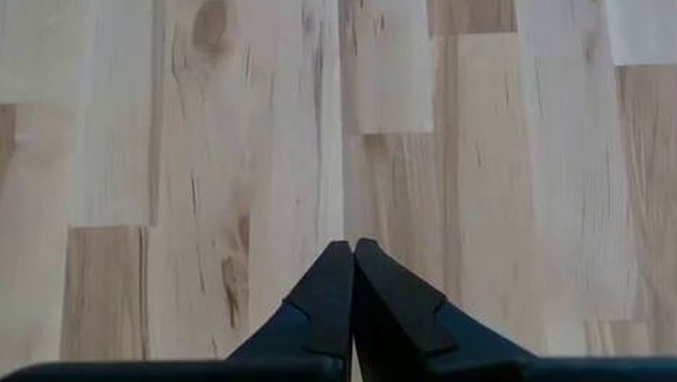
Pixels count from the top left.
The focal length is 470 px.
Give me the direct distance from the spot at column 667, row 115 to the spot at column 120, row 219. I need it in mm. No need to be exact.
Answer:
264 mm.
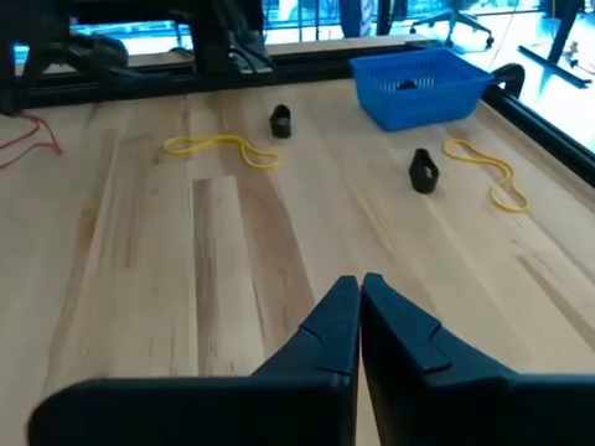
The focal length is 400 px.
Give me the direct distance from the spot at column 311, row 406 to the spot at column 89, row 146. I need it in mm. No need to be exact.
Answer:
526 mm.
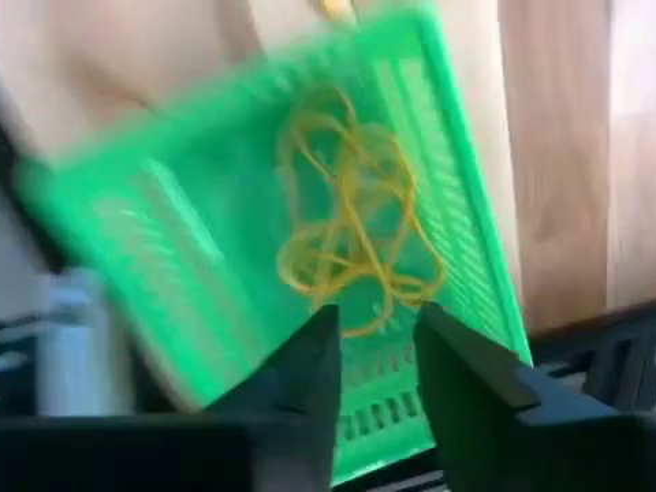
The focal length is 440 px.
Give me the direct distance from the spot at column 103, row 369 to the spot at column 44, row 328. I need it in mm. No need to be exact.
Answer:
30 mm.
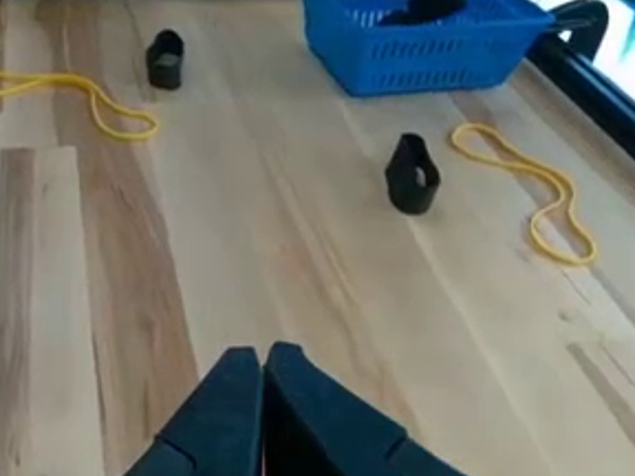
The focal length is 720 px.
Give me the direct distance from the spot at column 283, row 73 to the spot at column 135, row 164. I need it in mm. No need to be exact.
Answer:
159 mm.
